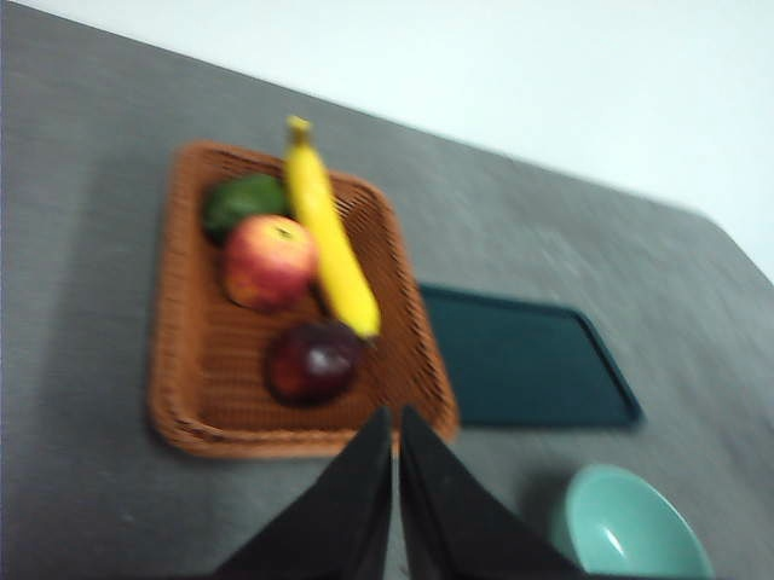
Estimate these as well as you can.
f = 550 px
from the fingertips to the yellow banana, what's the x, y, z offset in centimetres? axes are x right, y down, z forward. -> (-5.6, -6.5, 33.0)
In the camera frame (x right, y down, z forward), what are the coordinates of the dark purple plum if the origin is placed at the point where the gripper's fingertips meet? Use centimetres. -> (-5.5, 1.7, 22.8)
